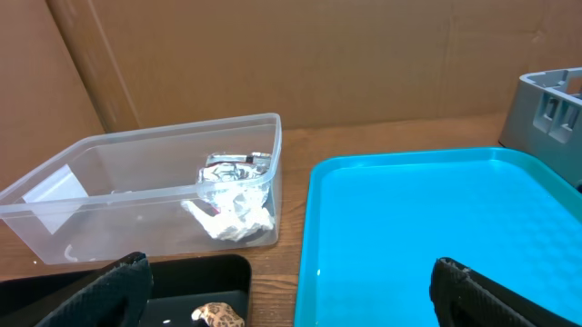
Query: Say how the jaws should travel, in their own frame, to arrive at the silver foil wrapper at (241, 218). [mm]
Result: 52 mm left, 114 mm down and 181 mm forward.
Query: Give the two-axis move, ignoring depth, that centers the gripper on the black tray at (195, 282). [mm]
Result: 93 mm left and 155 mm down.
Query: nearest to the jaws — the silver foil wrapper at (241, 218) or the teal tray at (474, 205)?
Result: The silver foil wrapper.
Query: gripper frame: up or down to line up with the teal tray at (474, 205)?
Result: Down.
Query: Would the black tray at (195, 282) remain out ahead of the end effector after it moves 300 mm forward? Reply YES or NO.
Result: NO.
